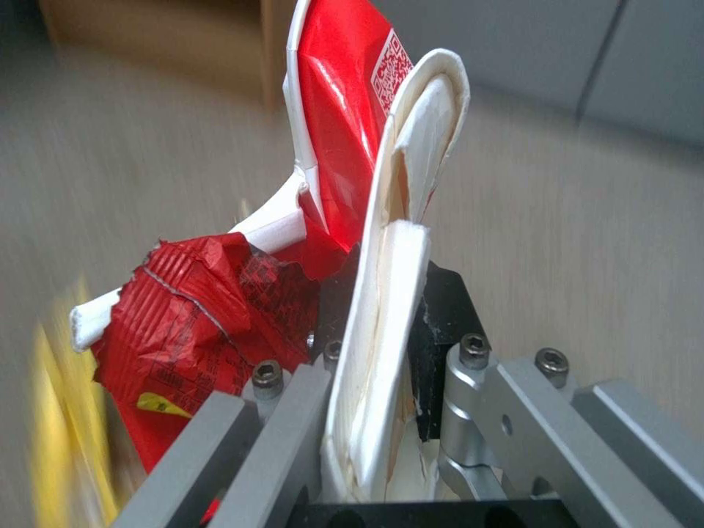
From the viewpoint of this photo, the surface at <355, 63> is 0.140 meters away.
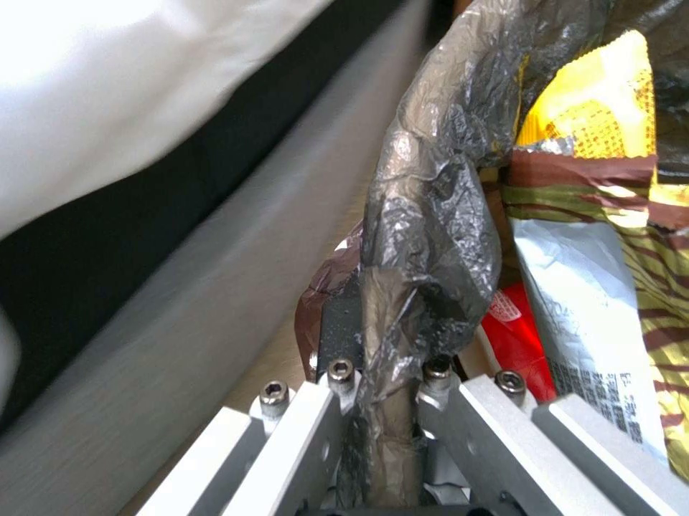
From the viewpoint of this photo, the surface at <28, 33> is 0.203 meters away.
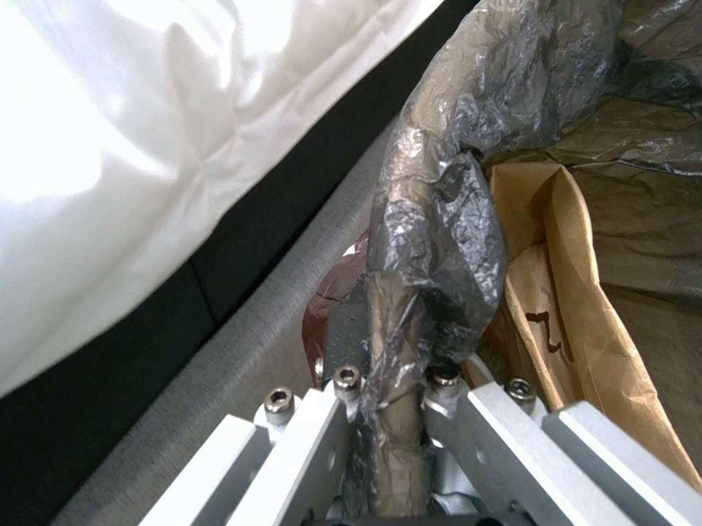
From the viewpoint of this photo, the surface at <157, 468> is 0.360 meters away.
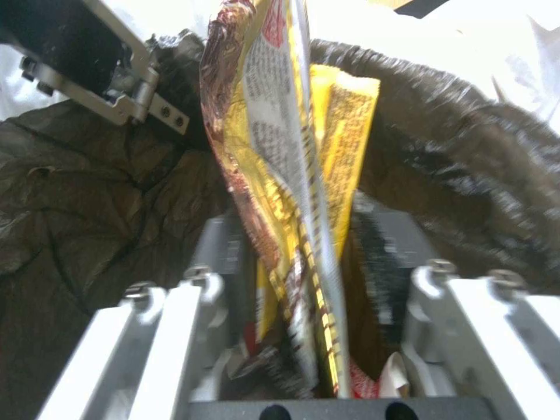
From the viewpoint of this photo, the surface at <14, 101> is 0.339 meters away.
